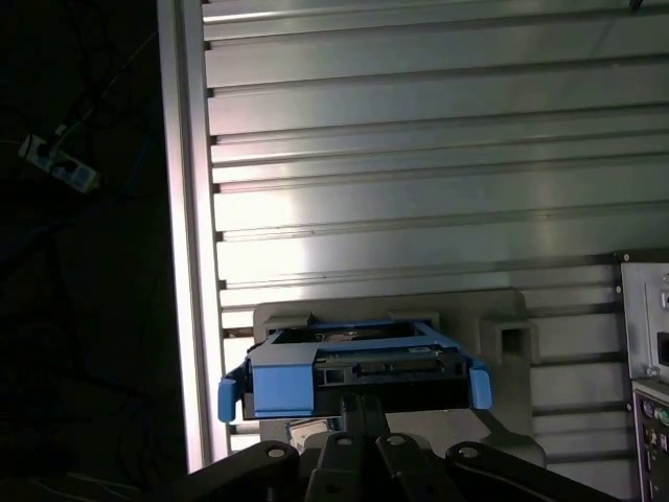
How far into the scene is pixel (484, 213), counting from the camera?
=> Roughly 335 mm from the viewpoint.
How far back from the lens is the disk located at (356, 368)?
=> Roughly 183 mm.
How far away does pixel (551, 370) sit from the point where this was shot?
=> I'd estimate 333 mm.
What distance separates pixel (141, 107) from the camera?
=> It's about 1177 mm away.
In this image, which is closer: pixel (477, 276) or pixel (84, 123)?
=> Pixel (477, 276) is closest.
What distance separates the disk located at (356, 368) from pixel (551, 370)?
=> approx 228 mm
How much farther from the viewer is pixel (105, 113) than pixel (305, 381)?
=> Roughly 998 mm.
